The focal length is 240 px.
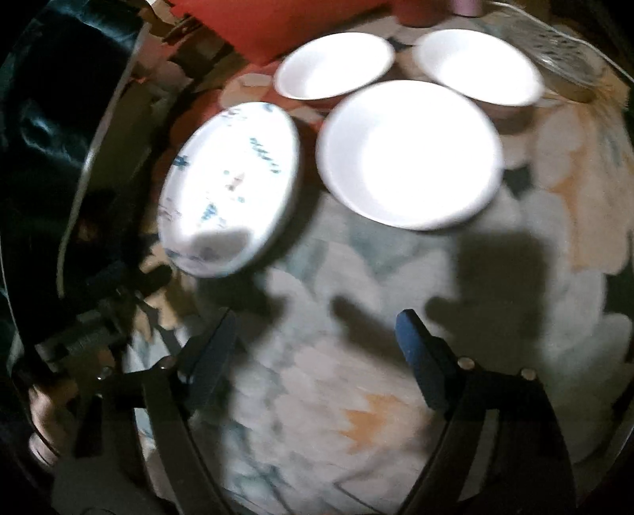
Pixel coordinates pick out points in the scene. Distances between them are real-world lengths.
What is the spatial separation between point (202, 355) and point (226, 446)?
0.228 metres

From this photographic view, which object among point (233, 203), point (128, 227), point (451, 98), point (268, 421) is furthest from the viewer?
point (128, 227)

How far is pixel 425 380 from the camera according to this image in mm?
75

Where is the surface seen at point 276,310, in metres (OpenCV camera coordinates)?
(-0.031, 0.049, 0.202)

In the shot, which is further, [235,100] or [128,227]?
[128,227]

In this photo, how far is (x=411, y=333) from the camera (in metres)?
0.093

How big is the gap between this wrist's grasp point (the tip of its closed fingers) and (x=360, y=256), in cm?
7.1

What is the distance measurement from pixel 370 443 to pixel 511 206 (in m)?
0.215

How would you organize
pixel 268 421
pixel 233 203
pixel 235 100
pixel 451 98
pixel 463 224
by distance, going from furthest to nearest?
pixel 235 100 > pixel 233 203 > pixel 268 421 > pixel 463 224 > pixel 451 98

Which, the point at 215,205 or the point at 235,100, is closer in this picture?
the point at 215,205

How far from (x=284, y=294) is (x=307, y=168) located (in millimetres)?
115

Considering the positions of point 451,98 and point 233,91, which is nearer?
point 451,98

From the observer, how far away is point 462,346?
0.452 feet

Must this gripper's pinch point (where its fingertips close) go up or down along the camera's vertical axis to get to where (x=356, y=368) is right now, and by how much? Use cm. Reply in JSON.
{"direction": "down", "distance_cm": 5.0}

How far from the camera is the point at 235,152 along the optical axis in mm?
247

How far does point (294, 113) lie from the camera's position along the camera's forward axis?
237mm

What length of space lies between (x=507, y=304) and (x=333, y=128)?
18.0 cm

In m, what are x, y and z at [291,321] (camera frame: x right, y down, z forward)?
(-0.018, 0.057, 0.194)

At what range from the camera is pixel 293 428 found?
17.3 centimetres

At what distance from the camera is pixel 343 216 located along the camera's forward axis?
19.3 cm

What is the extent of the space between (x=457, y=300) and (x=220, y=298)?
212 mm

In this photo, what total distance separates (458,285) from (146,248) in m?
0.395

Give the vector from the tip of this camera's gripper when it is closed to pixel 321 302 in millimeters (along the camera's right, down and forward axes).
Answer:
(6, 2, 58)

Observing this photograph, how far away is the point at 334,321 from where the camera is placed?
0.591ft

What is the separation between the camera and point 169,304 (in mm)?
264

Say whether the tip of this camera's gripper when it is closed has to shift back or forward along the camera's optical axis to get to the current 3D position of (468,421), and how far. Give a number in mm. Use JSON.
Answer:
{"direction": "back", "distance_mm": 86}

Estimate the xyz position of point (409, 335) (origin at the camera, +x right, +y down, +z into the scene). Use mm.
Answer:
(42, 36, 94)
